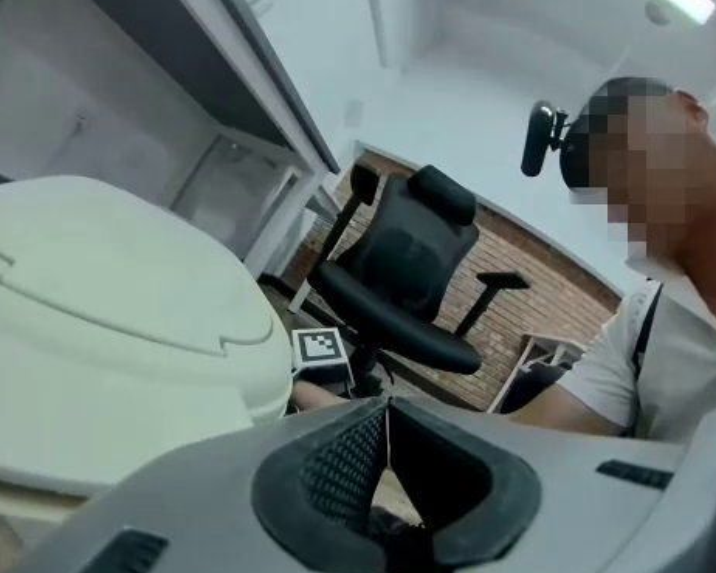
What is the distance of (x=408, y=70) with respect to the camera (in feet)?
5.80

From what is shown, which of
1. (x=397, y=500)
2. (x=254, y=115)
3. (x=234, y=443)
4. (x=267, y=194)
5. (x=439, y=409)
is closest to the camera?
(x=234, y=443)

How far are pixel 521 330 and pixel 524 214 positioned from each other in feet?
2.84

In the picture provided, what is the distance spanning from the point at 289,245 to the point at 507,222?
5.728 ft

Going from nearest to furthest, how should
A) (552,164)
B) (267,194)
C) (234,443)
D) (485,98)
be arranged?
(234,443)
(267,194)
(552,164)
(485,98)

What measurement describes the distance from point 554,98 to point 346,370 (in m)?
2.82

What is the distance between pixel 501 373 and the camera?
146.1 cm

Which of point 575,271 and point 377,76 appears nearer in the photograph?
point 575,271

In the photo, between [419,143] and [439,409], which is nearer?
[439,409]

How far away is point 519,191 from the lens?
1.44 metres

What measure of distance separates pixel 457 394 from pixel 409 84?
271.2 cm

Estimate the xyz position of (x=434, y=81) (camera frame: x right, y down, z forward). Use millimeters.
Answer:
(661, -1928, 1693)

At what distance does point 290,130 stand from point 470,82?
7.123ft

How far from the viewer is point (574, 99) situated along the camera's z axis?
1314mm

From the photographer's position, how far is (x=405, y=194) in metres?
1.04

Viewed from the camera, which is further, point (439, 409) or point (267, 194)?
point (267, 194)

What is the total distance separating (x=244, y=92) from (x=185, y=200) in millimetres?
796

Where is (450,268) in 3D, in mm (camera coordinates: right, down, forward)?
(413, -81, 1000)

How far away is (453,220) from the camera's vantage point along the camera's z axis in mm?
1041

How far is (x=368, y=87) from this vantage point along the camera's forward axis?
1.61 meters

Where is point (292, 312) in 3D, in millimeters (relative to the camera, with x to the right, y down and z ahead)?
(-467, 180, 1642)

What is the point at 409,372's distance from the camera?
1.59 m

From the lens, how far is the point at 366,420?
3.51 inches
